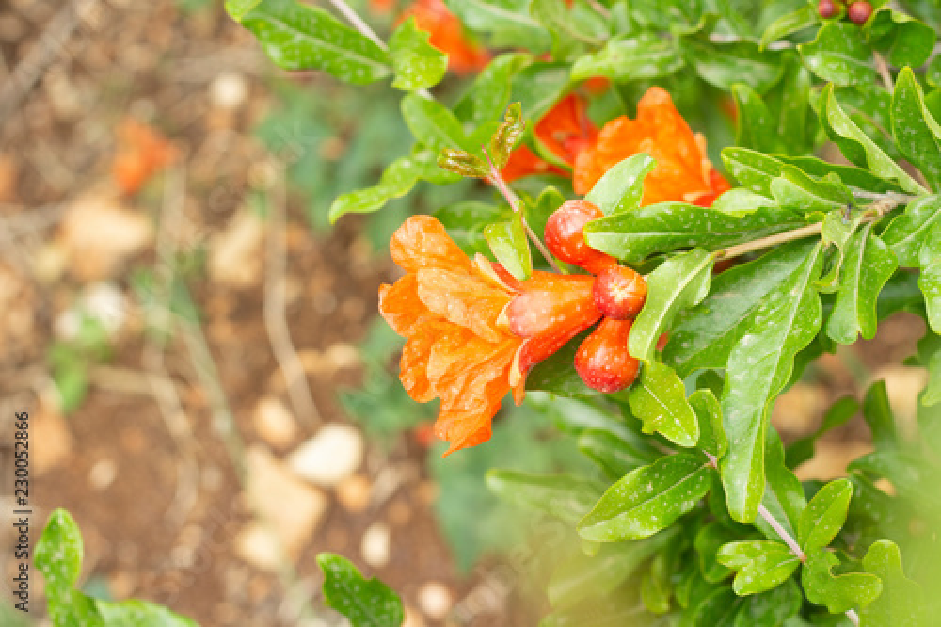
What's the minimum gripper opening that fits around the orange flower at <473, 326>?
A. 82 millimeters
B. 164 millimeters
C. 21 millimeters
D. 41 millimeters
D.
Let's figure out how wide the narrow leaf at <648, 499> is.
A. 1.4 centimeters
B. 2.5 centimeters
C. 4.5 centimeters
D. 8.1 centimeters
A.
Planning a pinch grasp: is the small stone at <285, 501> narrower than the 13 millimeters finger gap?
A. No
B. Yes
A.
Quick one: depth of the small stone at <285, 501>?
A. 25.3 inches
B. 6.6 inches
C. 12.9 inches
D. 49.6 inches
A.
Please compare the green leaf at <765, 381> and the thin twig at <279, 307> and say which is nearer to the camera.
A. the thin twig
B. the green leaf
B.
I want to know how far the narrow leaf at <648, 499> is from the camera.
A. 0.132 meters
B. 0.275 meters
B.
